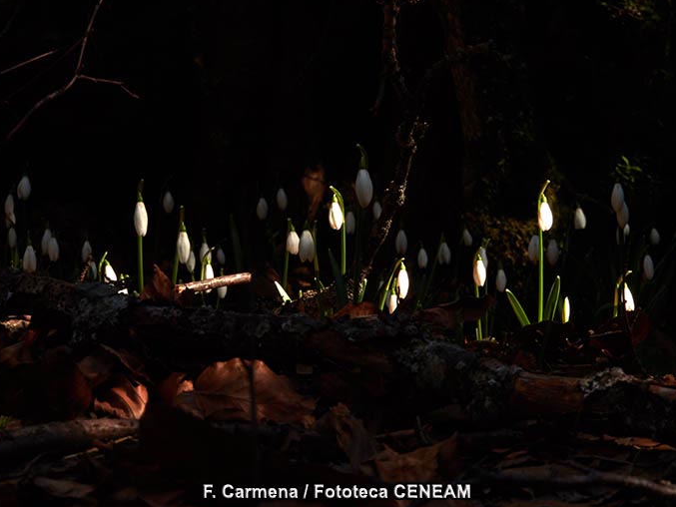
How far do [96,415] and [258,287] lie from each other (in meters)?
1.79

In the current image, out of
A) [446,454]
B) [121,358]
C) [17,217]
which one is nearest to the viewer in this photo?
[446,454]

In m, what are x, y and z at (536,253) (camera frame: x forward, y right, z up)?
(3.61, 0.88, 0.00)

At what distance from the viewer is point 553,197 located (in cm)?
448

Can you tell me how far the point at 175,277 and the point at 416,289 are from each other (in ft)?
3.74

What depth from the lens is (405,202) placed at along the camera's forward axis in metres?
5.09

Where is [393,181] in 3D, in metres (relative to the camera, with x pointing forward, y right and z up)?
(2.92, 0.20, 0.26)

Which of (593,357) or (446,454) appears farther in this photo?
(593,357)

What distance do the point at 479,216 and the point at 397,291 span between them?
1.00 metres

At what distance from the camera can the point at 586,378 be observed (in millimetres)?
1639

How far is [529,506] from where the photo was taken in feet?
4.19

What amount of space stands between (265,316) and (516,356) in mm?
900

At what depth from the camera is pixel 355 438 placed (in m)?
1.42

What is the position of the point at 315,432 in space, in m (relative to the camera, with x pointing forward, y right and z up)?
(1.44, -0.04, -0.32)

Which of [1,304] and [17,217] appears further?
[17,217]

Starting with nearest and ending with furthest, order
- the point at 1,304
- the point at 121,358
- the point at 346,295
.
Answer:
the point at 121,358, the point at 1,304, the point at 346,295

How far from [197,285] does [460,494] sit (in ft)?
5.03

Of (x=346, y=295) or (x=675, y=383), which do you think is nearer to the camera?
(x=675, y=383)

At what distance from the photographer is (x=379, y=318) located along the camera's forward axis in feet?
6.25

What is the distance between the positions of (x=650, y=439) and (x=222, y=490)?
34.9 inches

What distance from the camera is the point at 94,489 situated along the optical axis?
3.94 ft

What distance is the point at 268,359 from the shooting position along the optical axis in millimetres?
1870

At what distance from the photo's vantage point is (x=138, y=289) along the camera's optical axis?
147 inches
